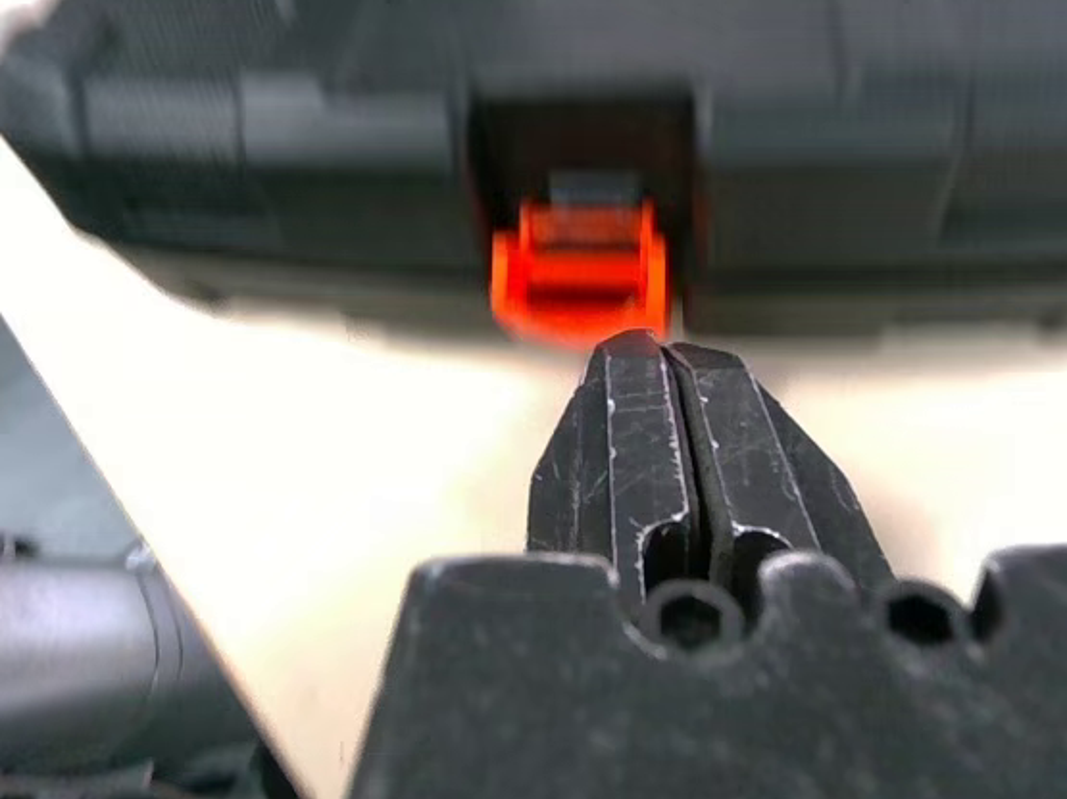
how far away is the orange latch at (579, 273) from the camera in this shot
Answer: About 12.8 cm
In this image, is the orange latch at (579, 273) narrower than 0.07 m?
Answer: Yes
